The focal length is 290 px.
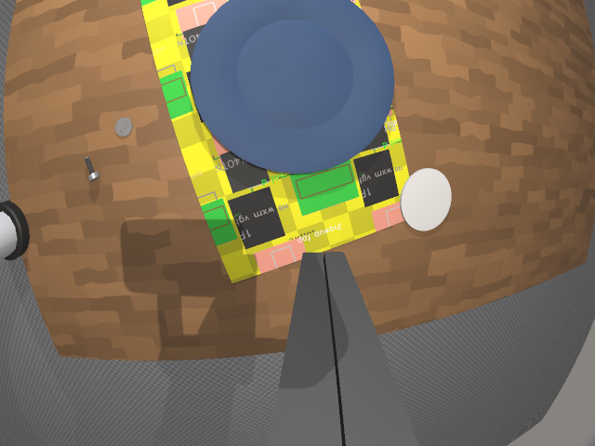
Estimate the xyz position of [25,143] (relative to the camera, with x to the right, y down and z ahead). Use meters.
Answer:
(-0.389, -0.114, 0.279)

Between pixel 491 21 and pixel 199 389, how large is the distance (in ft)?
6.384

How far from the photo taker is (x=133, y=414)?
141.5 centimetres

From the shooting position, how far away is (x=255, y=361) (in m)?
1.452

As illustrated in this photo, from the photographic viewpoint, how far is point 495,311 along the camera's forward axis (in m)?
1.763

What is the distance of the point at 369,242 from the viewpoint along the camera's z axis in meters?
0.413

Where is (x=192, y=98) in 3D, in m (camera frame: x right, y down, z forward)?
(-0.128, -0.153, 0.320)

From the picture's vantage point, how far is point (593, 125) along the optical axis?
0.478 metres

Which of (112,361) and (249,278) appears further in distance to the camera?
(112,361)

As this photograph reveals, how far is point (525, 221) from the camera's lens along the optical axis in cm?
47.8

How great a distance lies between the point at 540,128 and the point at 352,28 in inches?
17.58

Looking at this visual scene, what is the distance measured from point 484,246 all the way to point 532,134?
25.3 cm

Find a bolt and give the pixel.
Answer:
(91, 170)

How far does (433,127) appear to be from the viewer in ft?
1.276

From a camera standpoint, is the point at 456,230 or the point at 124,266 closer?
the point at 124,266

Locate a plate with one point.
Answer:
(292, 82)

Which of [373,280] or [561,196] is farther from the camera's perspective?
[561,196]

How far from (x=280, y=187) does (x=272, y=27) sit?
8.23 inches

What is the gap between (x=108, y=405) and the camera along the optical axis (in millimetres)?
1366

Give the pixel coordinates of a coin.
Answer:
(123, 126)

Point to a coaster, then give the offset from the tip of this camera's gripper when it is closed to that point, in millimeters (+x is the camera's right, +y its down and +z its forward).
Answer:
[425,199], offset (182, -49, 305)
